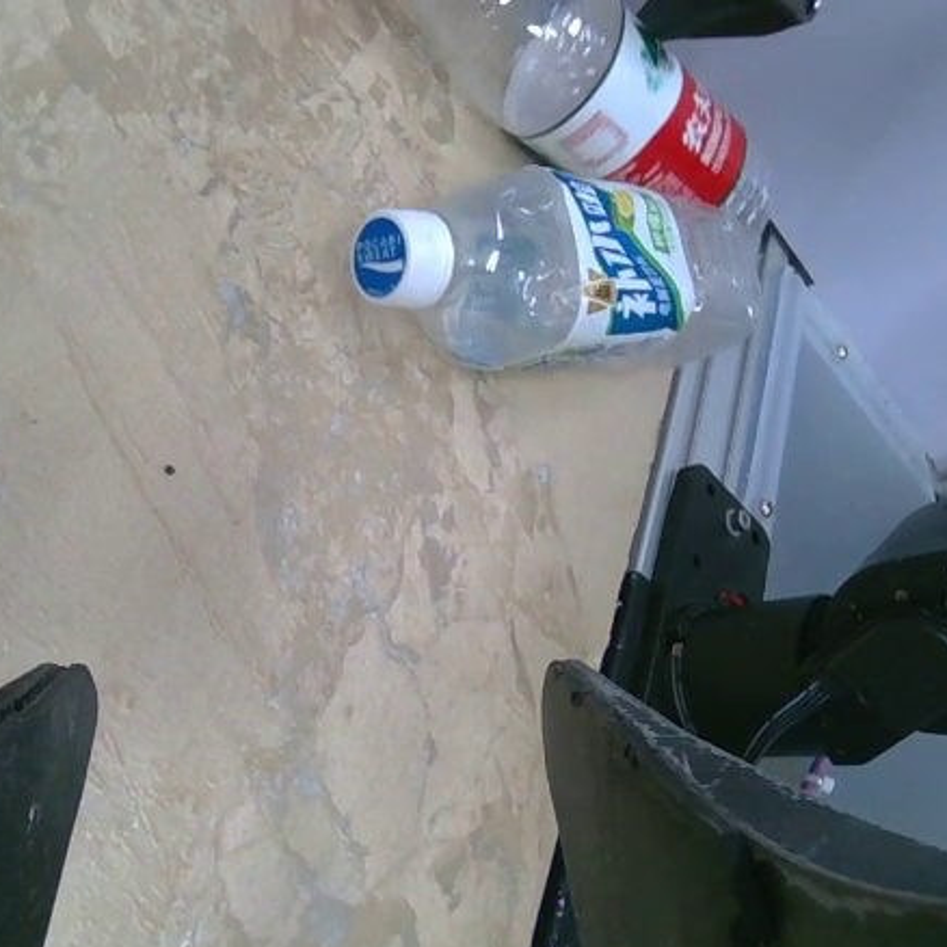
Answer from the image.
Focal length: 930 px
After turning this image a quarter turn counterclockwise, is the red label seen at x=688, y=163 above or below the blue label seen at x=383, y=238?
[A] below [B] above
[B]
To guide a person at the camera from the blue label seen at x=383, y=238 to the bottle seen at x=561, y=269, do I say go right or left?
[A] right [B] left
[A]
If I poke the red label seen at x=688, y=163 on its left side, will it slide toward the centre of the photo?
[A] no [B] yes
[A]
